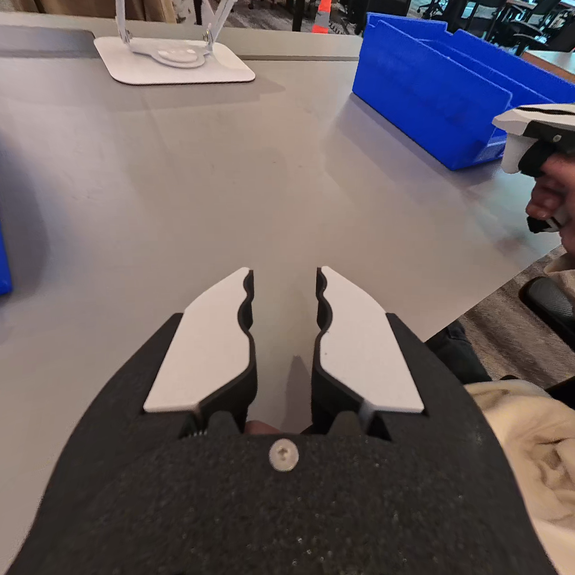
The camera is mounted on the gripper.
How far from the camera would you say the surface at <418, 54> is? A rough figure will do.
34 cm

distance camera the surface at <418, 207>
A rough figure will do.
31 cm

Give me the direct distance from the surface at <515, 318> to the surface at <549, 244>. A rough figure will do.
123 cm

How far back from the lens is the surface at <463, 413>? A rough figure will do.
6 cm

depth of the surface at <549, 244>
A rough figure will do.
31 cm

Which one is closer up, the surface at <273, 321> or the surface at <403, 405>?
the surface at <403, 405>

